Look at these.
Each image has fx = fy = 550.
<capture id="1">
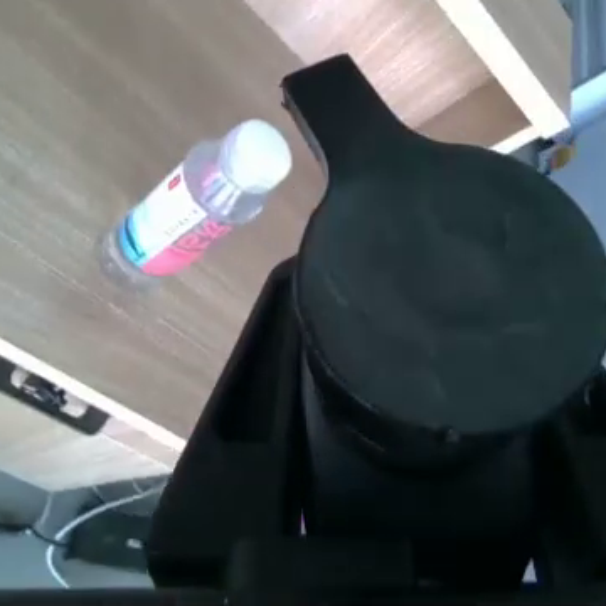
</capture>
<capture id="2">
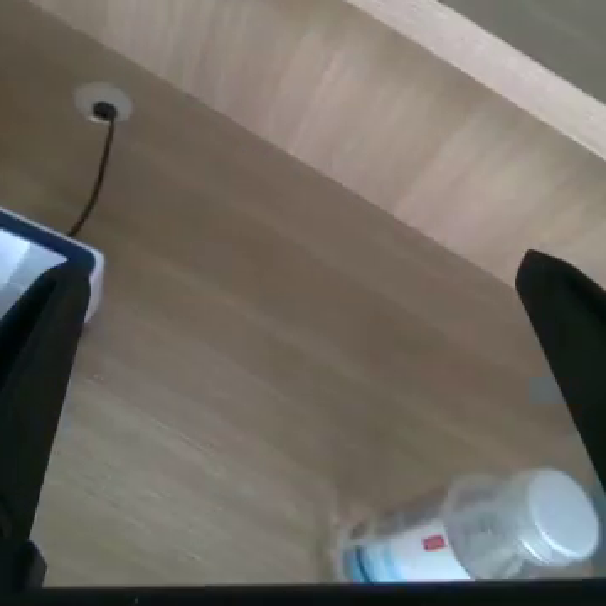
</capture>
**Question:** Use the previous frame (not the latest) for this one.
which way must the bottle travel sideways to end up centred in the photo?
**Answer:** right

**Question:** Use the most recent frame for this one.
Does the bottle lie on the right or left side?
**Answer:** right

